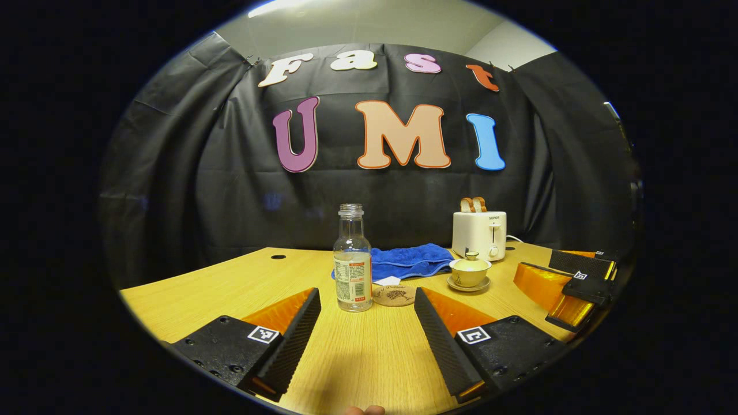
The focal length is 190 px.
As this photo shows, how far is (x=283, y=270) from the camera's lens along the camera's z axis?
1.503 feet

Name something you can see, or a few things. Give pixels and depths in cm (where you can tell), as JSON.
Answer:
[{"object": "blue towel", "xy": [410, 260], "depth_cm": 47.6}, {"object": "round cork coaster", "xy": [395, 295], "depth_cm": 31.7}, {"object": "wooden table", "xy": [219, 291]}, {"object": "lidded cream teacup", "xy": [469, 271], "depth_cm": 27.6}, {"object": "white toaster", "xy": [479, 233], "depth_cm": 42.9}]

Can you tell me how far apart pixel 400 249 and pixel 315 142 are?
18.54 inches

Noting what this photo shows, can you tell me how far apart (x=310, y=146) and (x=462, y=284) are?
0.59 meters

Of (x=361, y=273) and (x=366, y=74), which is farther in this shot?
(x=366, y=74)

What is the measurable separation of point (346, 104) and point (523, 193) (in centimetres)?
84.2

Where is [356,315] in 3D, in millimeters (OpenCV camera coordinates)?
(-20, 193, 254)

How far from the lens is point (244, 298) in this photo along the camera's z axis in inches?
10.44

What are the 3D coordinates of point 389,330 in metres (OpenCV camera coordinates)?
(0.030, 0.192, 0.207)

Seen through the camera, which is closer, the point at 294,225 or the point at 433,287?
the point at 433,287

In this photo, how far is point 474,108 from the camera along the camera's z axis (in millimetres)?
594

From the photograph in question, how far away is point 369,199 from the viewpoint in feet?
2.10

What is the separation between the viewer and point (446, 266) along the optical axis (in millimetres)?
412

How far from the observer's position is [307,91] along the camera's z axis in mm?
604

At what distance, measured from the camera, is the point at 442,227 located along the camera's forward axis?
64.5 centimetres

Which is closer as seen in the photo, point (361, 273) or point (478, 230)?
point (361, 273)

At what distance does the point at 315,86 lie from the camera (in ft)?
1.97

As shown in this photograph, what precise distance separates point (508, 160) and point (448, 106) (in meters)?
0.36
